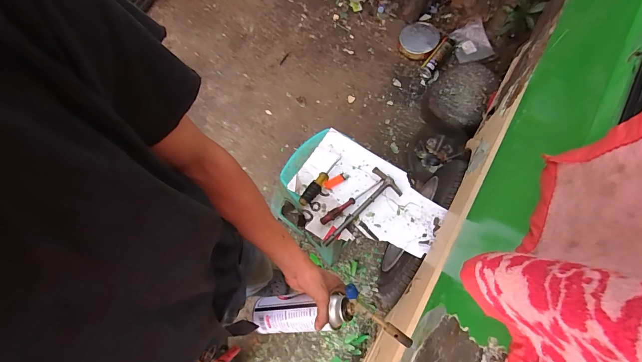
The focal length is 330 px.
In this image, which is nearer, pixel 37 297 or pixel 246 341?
pixel 37 297

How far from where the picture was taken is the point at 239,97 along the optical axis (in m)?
1.54

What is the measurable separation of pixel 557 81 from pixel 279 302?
1466mm

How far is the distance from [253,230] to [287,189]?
1.450 ft

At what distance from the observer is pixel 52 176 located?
0.22 metres

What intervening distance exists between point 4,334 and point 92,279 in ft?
0.18

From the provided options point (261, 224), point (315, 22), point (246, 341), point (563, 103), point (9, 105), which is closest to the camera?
point (9, 105)

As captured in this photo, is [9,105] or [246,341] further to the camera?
[246,341]

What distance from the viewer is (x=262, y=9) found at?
167.7cm

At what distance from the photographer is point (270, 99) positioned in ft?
5.06

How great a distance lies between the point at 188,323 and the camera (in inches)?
13.37

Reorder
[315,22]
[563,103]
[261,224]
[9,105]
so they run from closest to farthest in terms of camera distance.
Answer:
1. [9,105]
2. [261,224]
3. [563,103]
4. [315,22]

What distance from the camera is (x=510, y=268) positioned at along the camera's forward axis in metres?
0.31

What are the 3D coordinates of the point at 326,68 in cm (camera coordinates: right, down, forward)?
(2.7, -52.7, 157.3)

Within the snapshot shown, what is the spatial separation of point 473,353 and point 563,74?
1.41 meters

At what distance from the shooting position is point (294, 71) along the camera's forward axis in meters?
1.58

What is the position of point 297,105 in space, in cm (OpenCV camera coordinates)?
(-10.6, -34.3, 152.9)

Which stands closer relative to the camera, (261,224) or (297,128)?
(261,224)

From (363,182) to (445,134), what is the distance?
0.68 metres

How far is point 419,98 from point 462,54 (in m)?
0.31

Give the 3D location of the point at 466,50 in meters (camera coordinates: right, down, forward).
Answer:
(0.670, -0.601, 1.543)

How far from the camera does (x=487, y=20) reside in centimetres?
149.6

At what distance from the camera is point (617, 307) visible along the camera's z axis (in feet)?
0.68
